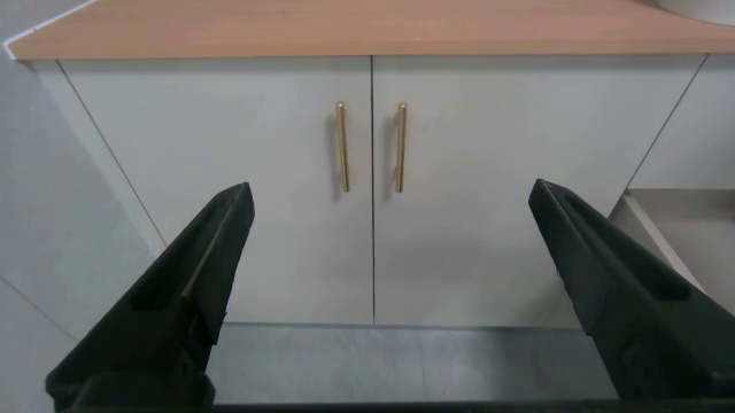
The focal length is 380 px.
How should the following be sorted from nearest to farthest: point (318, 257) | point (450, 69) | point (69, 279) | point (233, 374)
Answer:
point (450, 69)
point (69, 279)
point (318, 257)
point (233, 374)

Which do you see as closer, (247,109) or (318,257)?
(247,109)

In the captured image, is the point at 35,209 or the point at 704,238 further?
the point at 704,238

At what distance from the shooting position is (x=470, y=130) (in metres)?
0.533

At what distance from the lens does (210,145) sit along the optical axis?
559 millimetres

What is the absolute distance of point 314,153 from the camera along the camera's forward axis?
0.568m

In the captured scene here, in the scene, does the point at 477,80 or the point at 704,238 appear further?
the point at 704,238

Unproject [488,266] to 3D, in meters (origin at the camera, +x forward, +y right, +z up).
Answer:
(0.761, 0.248, -0.111)

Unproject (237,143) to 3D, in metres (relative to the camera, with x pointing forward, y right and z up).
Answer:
(0.556, -0.194, 0.102)

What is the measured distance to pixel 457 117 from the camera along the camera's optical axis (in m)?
0.520

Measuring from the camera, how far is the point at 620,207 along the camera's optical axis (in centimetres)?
63.8

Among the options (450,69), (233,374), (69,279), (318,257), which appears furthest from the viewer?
(233,374)

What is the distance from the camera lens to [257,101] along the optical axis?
507 millimetres

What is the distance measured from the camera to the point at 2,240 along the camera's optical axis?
45.1 centimetres

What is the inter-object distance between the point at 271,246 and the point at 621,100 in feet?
2.008

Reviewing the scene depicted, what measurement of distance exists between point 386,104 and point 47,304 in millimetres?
548

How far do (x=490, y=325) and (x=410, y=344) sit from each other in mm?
223

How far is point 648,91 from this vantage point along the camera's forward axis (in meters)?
0.484

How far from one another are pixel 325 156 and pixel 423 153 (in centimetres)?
14.8

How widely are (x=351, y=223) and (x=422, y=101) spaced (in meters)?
0.264

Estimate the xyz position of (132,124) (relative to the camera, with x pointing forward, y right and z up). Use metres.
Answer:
(0.536, -0.340, 0.128)

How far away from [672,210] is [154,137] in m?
1.046

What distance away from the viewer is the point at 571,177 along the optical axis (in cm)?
59.1
